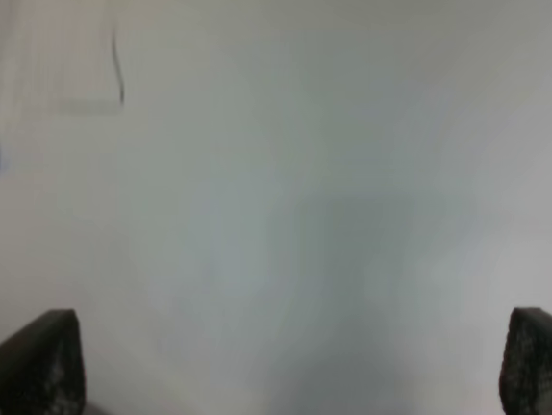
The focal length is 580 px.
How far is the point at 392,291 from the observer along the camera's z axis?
30.1cm

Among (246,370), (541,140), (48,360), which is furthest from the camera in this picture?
(246,370)

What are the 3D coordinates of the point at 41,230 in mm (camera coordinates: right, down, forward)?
(-133, 13, 331)

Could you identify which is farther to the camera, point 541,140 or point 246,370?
point 246,370

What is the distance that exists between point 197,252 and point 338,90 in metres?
0.115

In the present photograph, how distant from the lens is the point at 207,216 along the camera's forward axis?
0.307 metres

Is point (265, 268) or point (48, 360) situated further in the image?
point (265, 268)

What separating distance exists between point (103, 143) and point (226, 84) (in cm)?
7.6

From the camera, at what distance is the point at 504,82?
0.259 meters

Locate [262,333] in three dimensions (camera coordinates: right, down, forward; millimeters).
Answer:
(-8, 70, 324)

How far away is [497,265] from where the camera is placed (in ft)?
0.940

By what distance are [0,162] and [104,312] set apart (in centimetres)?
10.3

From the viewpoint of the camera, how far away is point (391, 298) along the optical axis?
0.303 m

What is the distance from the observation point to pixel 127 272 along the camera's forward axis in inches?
12.90

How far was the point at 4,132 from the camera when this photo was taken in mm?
317

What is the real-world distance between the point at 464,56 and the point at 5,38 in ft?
0.744

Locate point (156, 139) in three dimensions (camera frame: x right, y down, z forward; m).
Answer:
(-0.062, -0.035, 0.299)

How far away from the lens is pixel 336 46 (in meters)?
0.266

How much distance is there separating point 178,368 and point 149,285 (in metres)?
0.055

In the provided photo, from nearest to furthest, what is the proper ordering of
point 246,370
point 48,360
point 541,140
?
point 48,360
point 541,140
point 246,370

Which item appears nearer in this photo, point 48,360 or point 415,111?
point 48,360

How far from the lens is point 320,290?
309 mm

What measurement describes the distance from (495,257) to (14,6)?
10.59 inches
